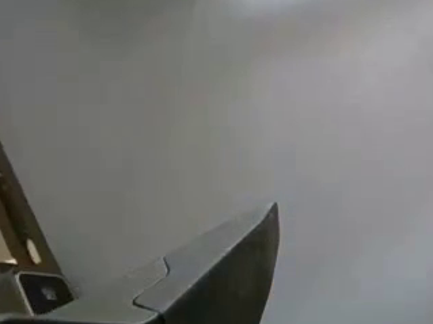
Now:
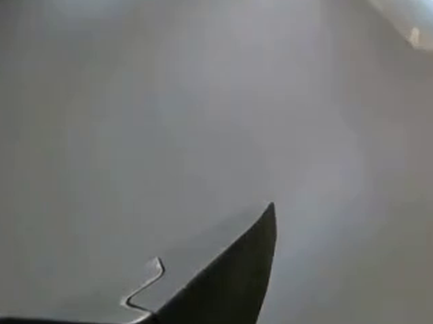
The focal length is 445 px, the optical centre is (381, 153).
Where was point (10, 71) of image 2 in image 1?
[175, 41]
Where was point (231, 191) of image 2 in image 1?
[366, 212]
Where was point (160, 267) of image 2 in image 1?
on the gripper
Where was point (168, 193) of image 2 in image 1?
[305, 198]
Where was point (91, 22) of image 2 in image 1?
[259, 16]
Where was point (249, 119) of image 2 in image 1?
[394, 146]
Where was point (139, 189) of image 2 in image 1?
[277, 186]
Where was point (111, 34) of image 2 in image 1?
[277, 32]
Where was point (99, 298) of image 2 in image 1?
on the gripper
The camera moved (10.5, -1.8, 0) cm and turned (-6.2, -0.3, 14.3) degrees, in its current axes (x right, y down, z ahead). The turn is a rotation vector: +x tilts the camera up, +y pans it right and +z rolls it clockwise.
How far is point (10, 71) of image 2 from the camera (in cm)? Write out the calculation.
Same point in image 1: (175, 41)
Lens distortion: too large to triangulate
Depth by eye ≈ 33.9 cm
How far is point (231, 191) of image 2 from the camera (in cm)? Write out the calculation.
Same point in image 1: (366, 212)
Lens distortion: small
Without the rotation = (366, 212) rotated by (6.2, 0.3, -14.3) degrees = (377, 166)
Disparity in x = 377 - 231 = 146 px
Pixels from centre = 377 - 381 = -4 px
Depth = (focal length × move right - pixels from centre × move ahead) / disparity = (445 × 10.5 - (-4) × 0) / 146 = (4672.5 - 0) / 146 = 4672.5 / 146 = 32.0 cm
